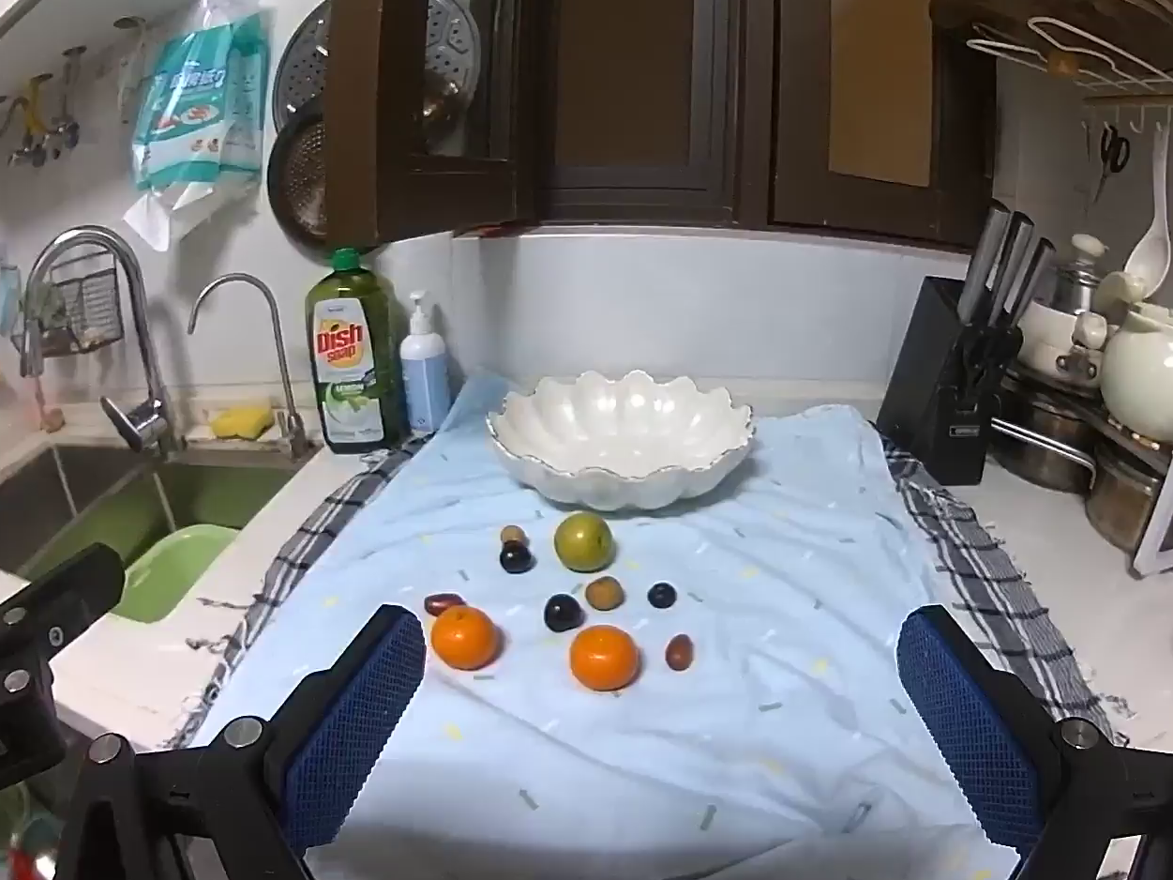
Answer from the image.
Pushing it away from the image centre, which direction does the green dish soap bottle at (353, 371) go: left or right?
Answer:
Left.
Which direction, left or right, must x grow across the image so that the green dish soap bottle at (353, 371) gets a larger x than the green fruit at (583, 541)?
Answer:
Left.
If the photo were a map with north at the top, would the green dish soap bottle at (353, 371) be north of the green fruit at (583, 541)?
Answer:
Yes.
